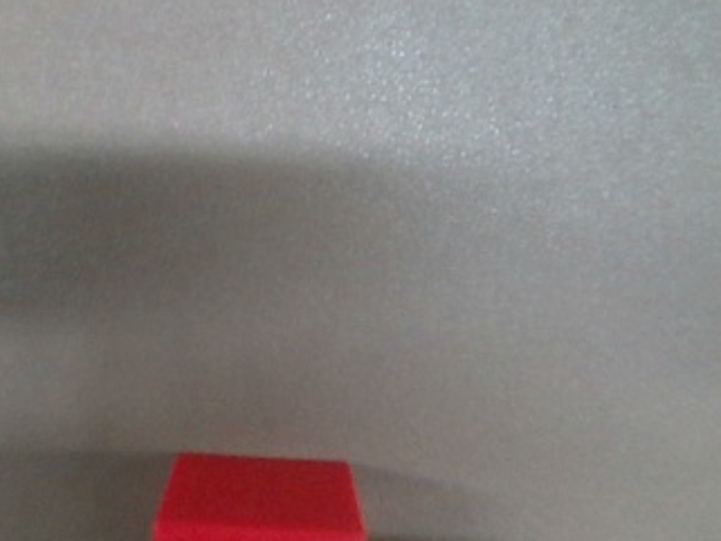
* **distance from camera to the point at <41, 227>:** 6.3in.
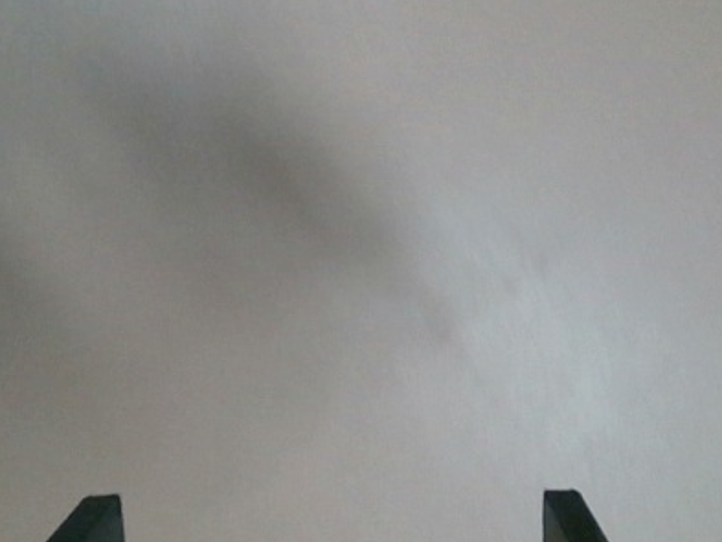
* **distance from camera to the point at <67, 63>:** 15.3in.
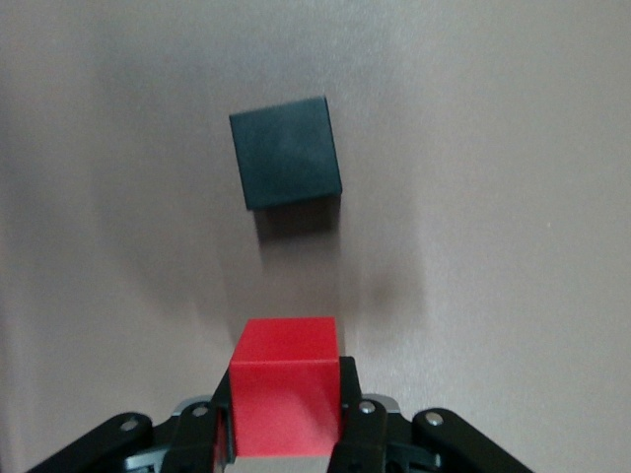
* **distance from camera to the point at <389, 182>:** 6.6in.
